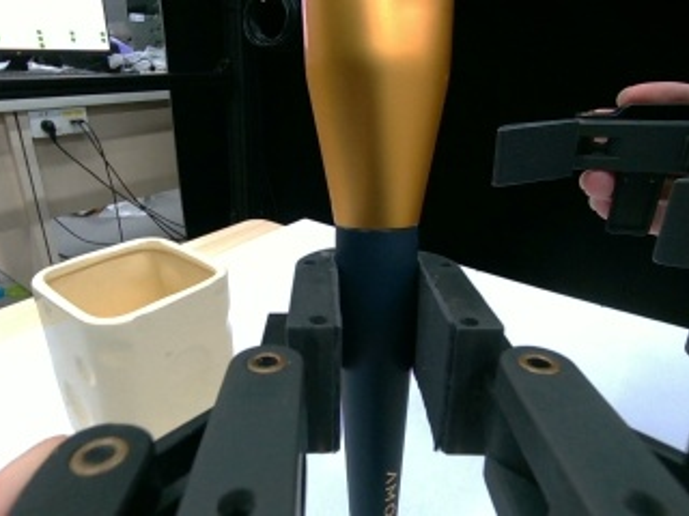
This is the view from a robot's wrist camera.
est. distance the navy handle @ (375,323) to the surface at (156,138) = 1684 mm
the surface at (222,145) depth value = 1341 mm
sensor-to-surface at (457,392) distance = 68 mm
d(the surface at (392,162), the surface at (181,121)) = 1322 mm
